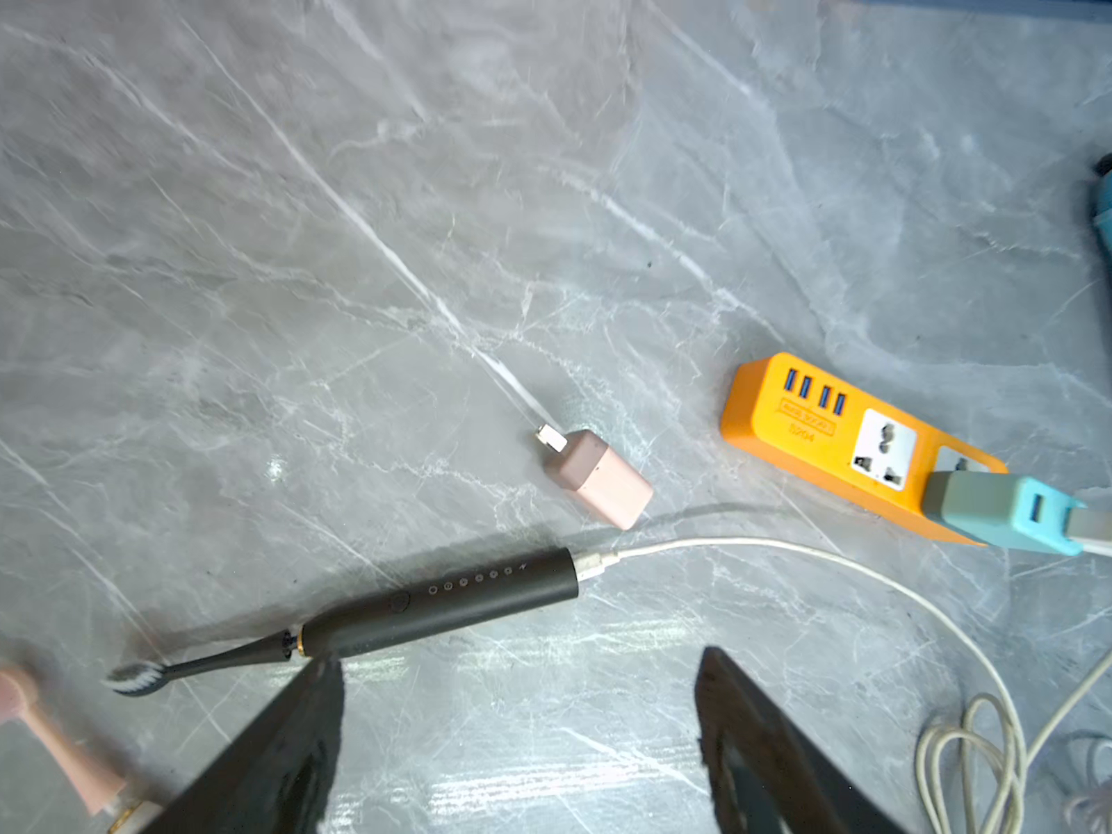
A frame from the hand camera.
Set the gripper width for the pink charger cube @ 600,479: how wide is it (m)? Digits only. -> 0.028
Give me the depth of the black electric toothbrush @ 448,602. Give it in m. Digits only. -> 0.228
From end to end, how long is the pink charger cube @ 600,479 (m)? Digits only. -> 0.069
